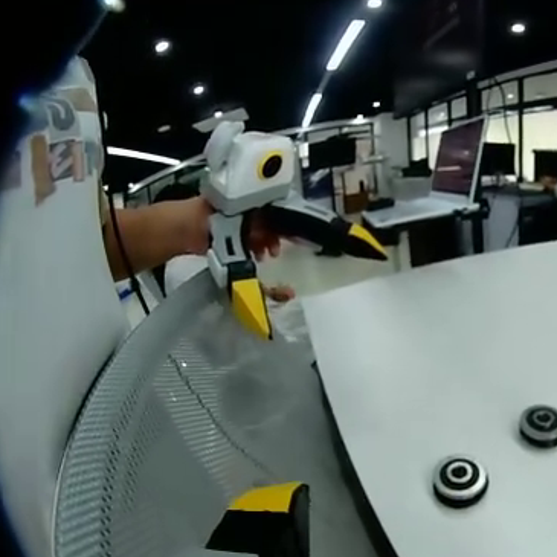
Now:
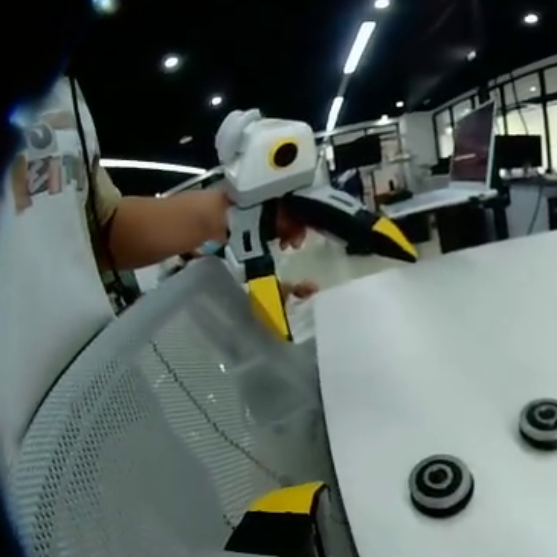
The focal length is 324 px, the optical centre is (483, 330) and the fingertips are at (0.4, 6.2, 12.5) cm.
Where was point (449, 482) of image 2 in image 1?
[469, 478]
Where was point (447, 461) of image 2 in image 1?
[466, 459]
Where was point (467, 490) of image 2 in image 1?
[483, 484]
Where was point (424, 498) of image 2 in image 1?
[447, 490]
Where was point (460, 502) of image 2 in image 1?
[477, 495]
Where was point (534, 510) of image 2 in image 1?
[539, 499]
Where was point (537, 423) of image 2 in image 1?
[536, 425]
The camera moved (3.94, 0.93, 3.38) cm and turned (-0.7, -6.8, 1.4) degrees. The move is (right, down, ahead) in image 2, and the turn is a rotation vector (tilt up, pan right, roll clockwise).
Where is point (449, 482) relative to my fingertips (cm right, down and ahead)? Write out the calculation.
Same point in image 1: (469, 478)
Lens distortion: large, but it has little effect on this depth
Without the rotation = (469, 478) rotated by (0.7, 6.8, -1.4) degrees = (511, 473)
Shift in x = 511 - 449 = 62 px
Pixels from centre = 511 - 483 = 28 px
Depth = (focal length * move right - pixels from centre * move ahead) / shift = (324 * 3.94 - 28 * 3.38) / 62 = (1276.56 - 94.64) / 62 = 1181.92 / 62 = 19.1 cm
Right of the camera ~ -2.2 cm
Down from the camera ~ 9.7 cm
Offset = (right, down, depth) - fingertips = (-2.2, 9.7, 19.1) - (0.4, 6.2, 12.5) = (-2.6, 3.5, 6.6) cm
Between the fingers? no
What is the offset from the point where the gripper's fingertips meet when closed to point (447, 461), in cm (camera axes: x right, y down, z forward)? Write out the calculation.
Same point in image 1: (466, 459)
Lens distortion: small
Without the rotation = (466, 459) rotated by (0.7, 6.8, -1.4) degrees = (508, 455)
Shift in x = 508 - 447 = 61 px
Pixels from centre = 508 - 483 = 25 px
Depth = (focal length * move right - pixels from centre * move ahead) / shift = (324 * 3.94 - 25 * 3.38) / 61 = (1276.56 - 84.5) / 61 = 1192.06 / 61 = 19.5 cm
Right of the camera ~ -2.3 cm
Down from the camera ~ 8.4 cm
Offset = (right, down, depth) - fingertips = (-2.3, 8.4, 19.5) - (0.4, 6.2, 12.5) = (-2.7, 2.2, 7.0) cm
Between the fingers? no
